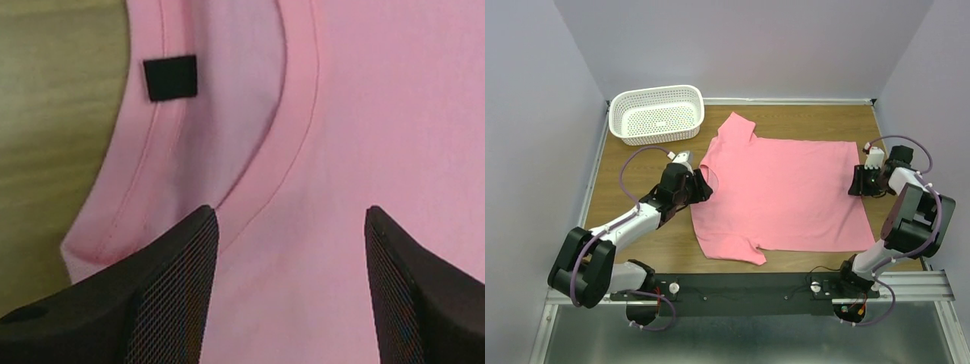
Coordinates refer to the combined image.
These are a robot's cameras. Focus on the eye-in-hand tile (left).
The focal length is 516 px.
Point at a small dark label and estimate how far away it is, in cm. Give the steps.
Pixel: (171, 79)
Edge pixels: (146, 81), (195, 75)
Span in the image = sqrt((195 - 146)**2 + (81 - 75)**2) = 49 px
True span ~ 1.8 cm
Distance = focal length * true span / span in the image = 516 * 1.8 / 49 = 19.0 cm
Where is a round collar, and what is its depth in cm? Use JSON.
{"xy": [295, 84], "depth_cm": 21.6}
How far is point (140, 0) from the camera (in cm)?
18.7
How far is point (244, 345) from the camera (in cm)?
21.0
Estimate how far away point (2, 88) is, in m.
0.169
